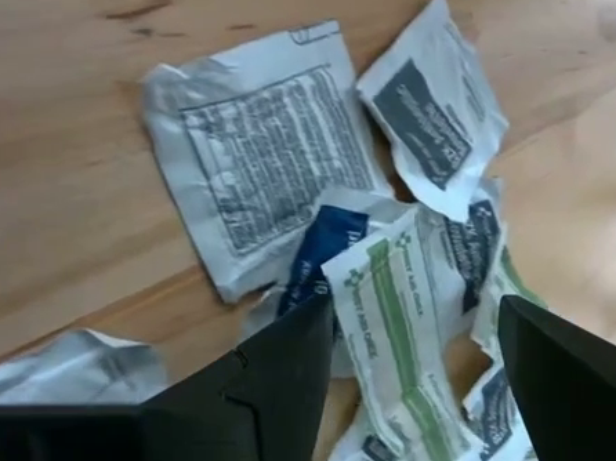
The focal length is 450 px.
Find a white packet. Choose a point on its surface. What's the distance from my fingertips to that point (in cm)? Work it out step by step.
Where the fingertips would meet: pixel (416, 314), depth ≈ 11.0 cm
White packet: pixel (256, 122), depth ≈ 9.8 cm
Forward = object depth - fingertip depth = 9.8 - 11.0 = -1.2 cm
Right of the fingertips ≈ -3.6 cm
Down from the fingertips ≈ -4.4 cm
Total distance = √(forward² + right² + down²) = √((-1.2)² + (-3.6)² + (-4.4)²) = 5.8 cm
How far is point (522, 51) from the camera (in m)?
0.165
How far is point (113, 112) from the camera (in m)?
0.082
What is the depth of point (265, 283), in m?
0.102
